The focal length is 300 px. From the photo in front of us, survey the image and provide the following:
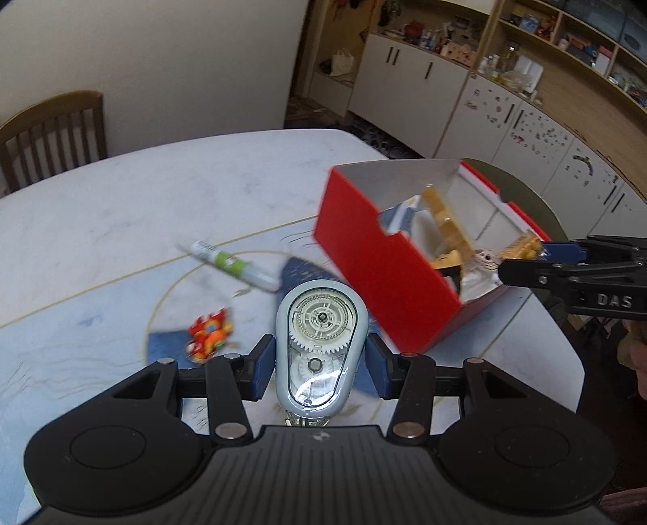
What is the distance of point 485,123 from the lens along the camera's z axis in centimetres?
159.9

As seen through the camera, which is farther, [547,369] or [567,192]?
[567,192]

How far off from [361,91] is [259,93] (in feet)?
4.865

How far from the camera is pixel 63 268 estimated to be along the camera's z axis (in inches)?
10.80

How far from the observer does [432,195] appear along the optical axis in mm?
416

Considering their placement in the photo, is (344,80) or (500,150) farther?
(344,80)

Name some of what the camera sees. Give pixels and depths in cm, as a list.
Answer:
- red box (384,259): 29.3 cm
- white-and-green tube (235,265): 32.0 cm
- pale blue correction-tape dispenser (322,339): 14.8 cm
- marble table (121,210): 35.7 cm

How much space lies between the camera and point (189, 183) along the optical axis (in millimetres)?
424

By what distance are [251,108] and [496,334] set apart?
4.241 ft

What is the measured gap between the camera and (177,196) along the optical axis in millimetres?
400

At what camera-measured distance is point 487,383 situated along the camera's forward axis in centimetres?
8.5

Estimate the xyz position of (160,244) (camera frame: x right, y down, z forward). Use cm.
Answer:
(-19.7, -3.0, 33.5)

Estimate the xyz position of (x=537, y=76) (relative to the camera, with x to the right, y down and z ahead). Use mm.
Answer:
(1470, -1312, 1343)

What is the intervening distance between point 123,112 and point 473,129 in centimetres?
197.6

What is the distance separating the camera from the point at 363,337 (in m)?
0.145

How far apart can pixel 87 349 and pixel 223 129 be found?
120.5 centimetres

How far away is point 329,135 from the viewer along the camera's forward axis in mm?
640

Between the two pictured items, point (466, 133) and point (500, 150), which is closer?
point (500, 150)
